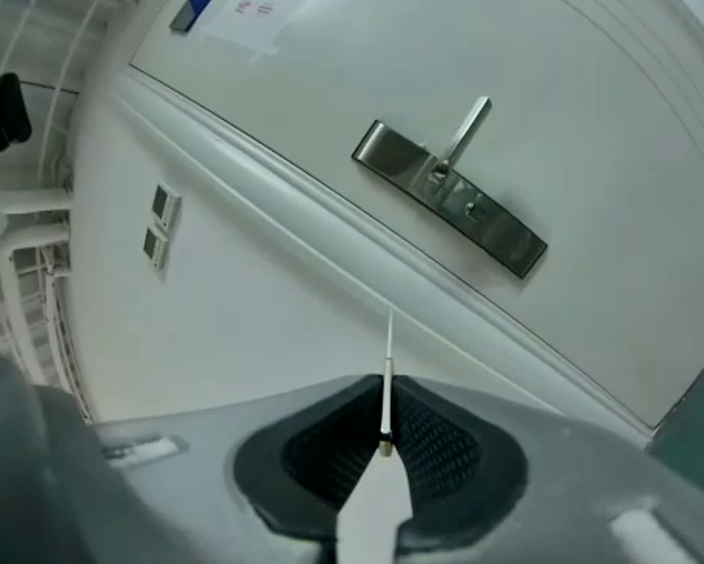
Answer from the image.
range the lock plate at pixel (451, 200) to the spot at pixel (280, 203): 26.2 cm.
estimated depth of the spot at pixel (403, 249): 33.8 cm.
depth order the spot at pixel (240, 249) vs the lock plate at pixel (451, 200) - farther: The spot at pixel (240, 249).
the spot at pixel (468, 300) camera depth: 33.4 cm.
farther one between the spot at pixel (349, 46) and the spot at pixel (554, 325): The spot at pixel (554, 325).
